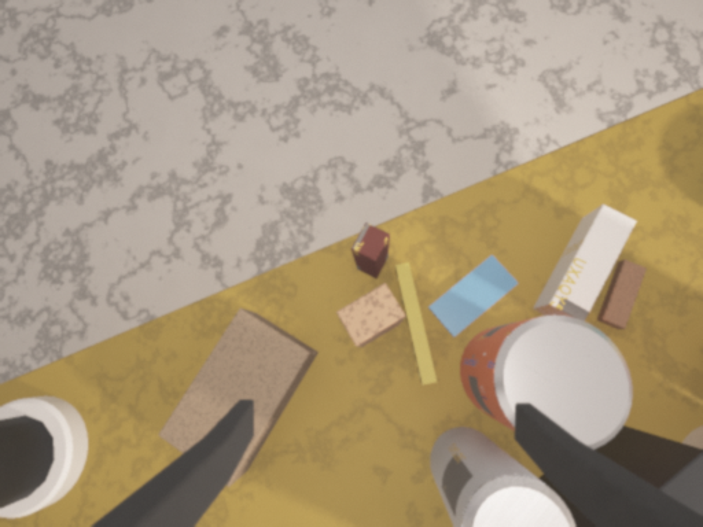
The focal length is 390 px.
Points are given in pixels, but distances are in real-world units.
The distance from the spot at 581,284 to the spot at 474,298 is 8 centimetres.
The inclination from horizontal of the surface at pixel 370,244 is 0 degrees.
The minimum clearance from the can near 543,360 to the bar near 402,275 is 2 centimetres.
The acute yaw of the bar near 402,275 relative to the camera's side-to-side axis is 79 degrees.
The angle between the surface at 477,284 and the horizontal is 0 degrees.
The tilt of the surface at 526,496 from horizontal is 1 degree.
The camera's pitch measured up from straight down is 13 degrees.
